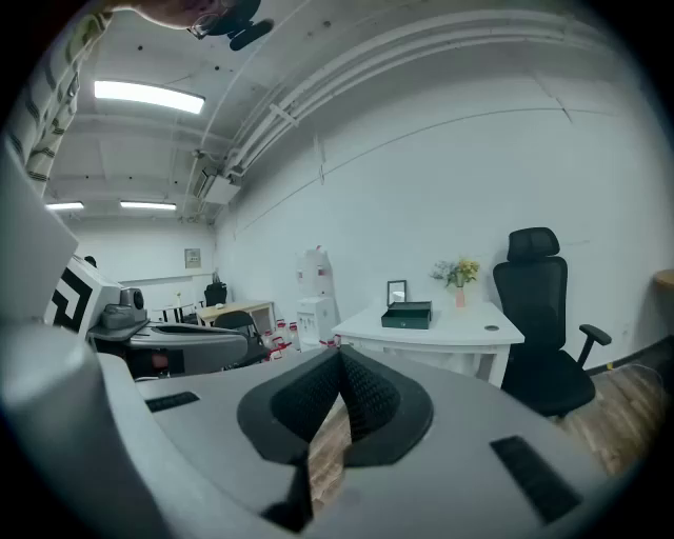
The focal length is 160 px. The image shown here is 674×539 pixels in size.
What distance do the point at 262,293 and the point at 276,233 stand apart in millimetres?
1040

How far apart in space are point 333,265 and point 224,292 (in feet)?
8.89

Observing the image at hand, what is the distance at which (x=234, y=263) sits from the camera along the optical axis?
318.9cm

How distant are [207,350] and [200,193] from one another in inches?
146.14

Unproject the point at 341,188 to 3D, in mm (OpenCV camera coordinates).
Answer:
(38, -782, 1503)

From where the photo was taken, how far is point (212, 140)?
1627 millimetres

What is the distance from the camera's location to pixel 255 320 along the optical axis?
2.57 meters

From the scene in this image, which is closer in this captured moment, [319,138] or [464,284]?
[464,284]

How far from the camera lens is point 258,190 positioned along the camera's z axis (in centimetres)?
247.7

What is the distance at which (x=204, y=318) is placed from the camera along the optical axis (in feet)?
5.01

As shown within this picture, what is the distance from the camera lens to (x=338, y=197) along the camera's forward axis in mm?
1532

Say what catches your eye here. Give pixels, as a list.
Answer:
- box (408, 315)

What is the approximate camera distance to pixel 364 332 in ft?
2.57

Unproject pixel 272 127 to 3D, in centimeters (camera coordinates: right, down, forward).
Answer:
(-79.5, -168.5, 148.5)

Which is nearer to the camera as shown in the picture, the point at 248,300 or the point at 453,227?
the point at 453,227

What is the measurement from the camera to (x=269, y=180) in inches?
89.31

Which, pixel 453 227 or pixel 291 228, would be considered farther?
pixel 291 228

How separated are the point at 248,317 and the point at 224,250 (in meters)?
2.88
